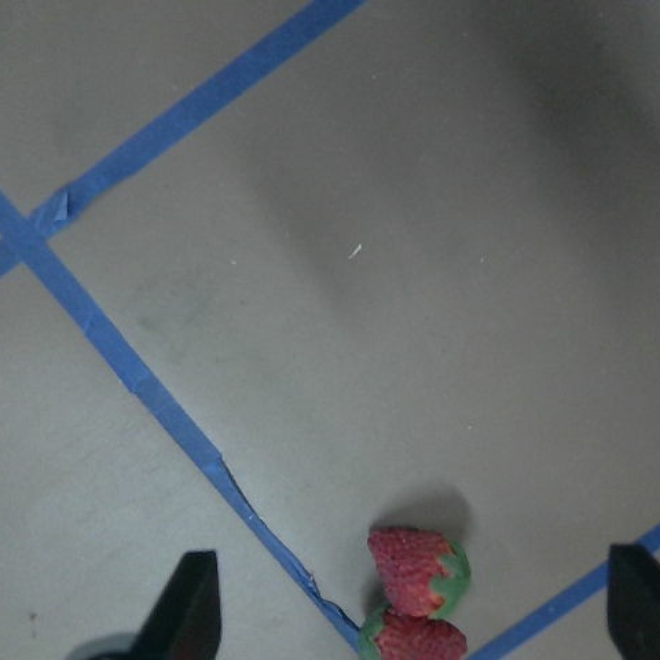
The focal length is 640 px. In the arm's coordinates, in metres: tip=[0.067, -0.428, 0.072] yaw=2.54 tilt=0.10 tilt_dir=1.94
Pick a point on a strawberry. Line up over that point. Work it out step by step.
Strawberry: pixel (424, 571)
Spot straight below the gripper: (377, 451)
Error right in the image ~ 0.013 m
Error up in the image ~ -0.038 m
Image right, in the arm's axes = (cos(yaw), sin(yaw)) = (cos(2.54), sin(2.54)) = (-0.824, 0.566)
Image up, in the arm's axes = (-sin(yaw), cos(yaw)) = (-0.566, -0.824)
Move = error right * image right + error up * image up = 0.013 * (-0.824, 0.566) + (-0.038) * (-0.566, -0.824) = (0.011, 0.039) m
Target = tip + move = (0.067, -0.428) + (0.011, 0.039) = (0.078, -0.389) m
Distance to move = sqrt(0.011**2 + 0.039**2) = 0.041 m
Lined up to begin with (within 0.02 m)? 0.041 >= 0.02, so no
